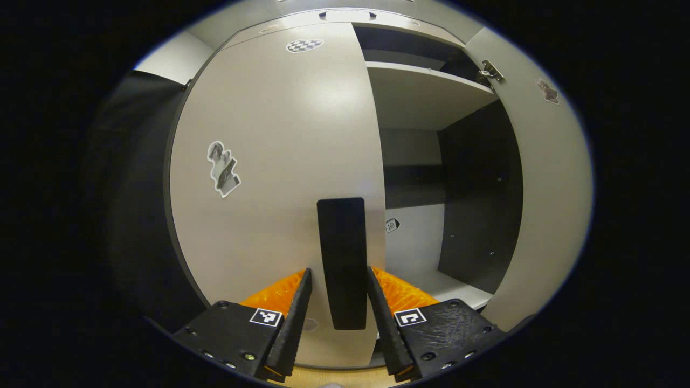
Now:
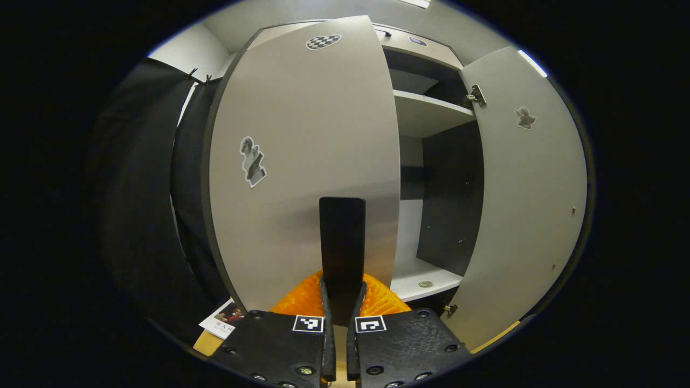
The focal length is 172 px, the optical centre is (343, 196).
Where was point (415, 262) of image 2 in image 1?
[436, 276]
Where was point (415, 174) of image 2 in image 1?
[433, 173]
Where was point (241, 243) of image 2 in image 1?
[208, 266]
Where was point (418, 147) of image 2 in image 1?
[433, 143]
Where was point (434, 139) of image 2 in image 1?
[451, 130]
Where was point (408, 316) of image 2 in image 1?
on the gripper
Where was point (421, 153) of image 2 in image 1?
[438, 149]
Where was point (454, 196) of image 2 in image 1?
[482, 197]
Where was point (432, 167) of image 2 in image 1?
[452, 163]
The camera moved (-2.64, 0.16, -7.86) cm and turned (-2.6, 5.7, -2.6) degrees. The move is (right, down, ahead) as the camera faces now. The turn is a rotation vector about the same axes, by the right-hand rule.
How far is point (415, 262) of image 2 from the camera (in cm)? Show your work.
In image 1: (436, 276)
Lens distortion: too large to triangulate
Depth: about 49.1 cm
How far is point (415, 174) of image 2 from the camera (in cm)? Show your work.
In image 1: (433, 173)
Lens distortion: too large to triangulate
Depth: about 51.1 cm
